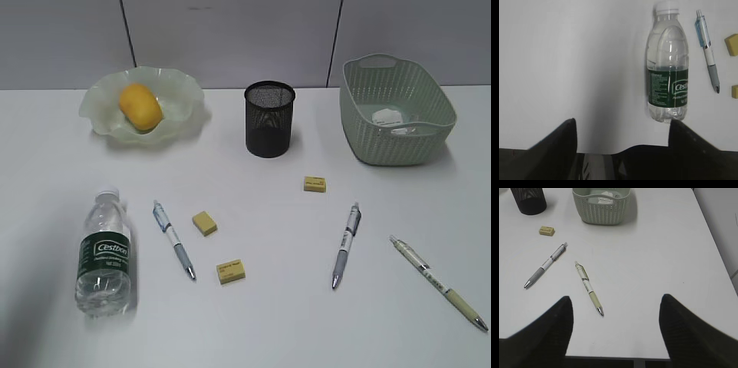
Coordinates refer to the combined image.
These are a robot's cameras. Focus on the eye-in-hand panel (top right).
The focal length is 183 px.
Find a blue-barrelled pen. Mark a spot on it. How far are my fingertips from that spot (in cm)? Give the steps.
Where the fingertips would meet: pixel (621, 132), depth ≈ 12.0 cm
Blue-barrelled pen: pixel (707, 51), depth ≈ 30.4 cm
Forward = object depth - fingertip depth = 30.4 - 12.0 = 18.4 cm
Right of the fingertips ≈ 14.4 cm
Down from the fingertips ≈ -8.5 cm
Straight-line distance = √(forward² + right² + down²) = √(18.4² + 14.4² + (-8.5)²) = 24.9 cm
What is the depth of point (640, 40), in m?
0.293
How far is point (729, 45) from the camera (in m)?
0.306
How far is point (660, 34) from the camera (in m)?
0.257
